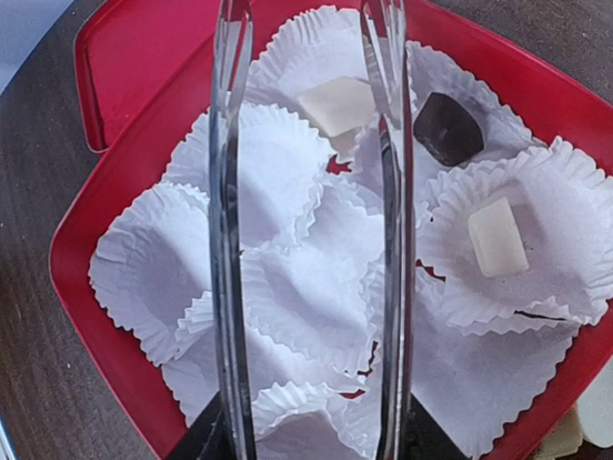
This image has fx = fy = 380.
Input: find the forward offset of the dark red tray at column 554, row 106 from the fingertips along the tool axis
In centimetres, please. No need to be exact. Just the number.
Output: 5
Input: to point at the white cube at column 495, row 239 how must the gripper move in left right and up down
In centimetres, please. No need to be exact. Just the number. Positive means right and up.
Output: [+6, +3]
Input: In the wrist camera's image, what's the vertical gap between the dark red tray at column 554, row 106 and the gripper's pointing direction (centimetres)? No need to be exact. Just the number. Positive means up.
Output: +7
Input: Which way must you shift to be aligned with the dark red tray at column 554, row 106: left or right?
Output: right
